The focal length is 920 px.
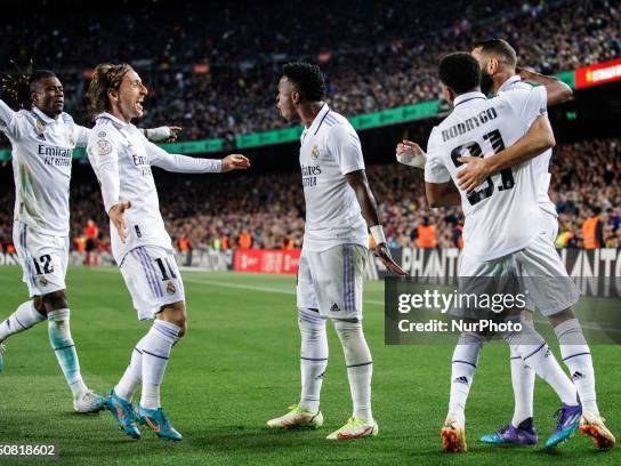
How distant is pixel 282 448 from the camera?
578cm

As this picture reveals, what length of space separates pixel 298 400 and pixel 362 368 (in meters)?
1.63

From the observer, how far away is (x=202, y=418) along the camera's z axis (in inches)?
270

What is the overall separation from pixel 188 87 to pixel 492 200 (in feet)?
179

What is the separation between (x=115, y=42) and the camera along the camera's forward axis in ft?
204

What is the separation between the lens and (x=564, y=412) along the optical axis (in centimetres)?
548

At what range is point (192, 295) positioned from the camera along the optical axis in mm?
21473

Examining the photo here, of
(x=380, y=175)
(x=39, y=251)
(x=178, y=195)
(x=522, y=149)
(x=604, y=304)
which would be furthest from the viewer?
(x=178, y=195)

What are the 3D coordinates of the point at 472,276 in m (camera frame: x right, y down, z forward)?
(0.97, 0.26, 5.55)

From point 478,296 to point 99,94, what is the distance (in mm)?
2960

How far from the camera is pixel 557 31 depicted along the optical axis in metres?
37.9

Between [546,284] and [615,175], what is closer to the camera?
[546,284]

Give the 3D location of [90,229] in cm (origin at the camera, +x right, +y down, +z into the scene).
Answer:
(-969, -18, 4081)

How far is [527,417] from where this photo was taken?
583 centimetres

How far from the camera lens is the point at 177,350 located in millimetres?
11498

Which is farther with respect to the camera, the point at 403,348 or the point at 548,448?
the point at 403,348

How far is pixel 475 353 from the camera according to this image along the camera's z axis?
18.4 feet

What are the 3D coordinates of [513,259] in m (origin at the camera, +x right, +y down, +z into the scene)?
(1.20, 0.16, 5.44)

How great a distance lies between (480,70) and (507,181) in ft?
2.30

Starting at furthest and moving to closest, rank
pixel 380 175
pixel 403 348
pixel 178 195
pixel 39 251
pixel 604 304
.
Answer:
pixel 178 195 → pixel 380 175 → pixel 604 304 → pixel 403 348 → pixel 39 251

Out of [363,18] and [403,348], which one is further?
[363,18]

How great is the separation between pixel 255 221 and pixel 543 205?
146ft

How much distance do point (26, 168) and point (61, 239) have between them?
63 cm
